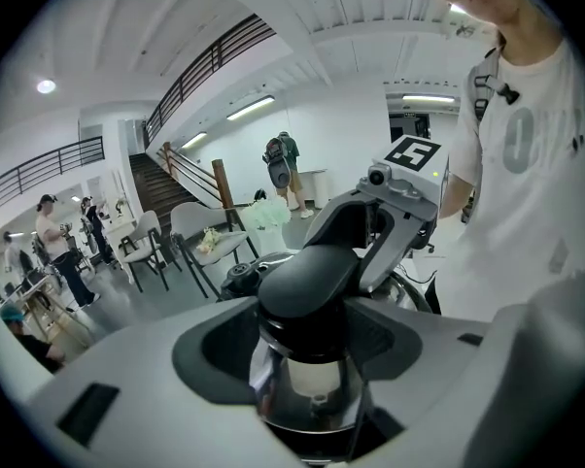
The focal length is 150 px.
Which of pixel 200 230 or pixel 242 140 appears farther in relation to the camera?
pixel 242 140

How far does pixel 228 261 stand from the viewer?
1741mm

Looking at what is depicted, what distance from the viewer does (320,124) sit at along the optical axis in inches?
95.88

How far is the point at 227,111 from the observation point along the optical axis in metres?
2.642

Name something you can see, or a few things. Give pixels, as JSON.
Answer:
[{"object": "knob", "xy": [240, 270]}, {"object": "shiny lid", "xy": [313, 396]}]

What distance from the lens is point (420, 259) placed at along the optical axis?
1407mm

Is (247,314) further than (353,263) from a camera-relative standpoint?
No

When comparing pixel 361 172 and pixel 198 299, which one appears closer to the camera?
pixel 198 299

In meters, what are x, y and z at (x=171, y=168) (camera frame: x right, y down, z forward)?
(-3.249, -1.710, 3.077)

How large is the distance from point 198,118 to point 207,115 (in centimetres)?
22.6

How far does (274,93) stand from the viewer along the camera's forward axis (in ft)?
7.823

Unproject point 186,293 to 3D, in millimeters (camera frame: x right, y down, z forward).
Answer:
(-1073, 613, 1256)

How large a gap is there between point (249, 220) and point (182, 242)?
0.720 meters

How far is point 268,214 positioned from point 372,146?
291.9cm

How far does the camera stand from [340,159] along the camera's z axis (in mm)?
2601

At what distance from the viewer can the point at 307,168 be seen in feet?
9.658

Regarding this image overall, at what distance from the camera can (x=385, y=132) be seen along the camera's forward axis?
6.719ft

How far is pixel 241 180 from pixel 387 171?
4.147m
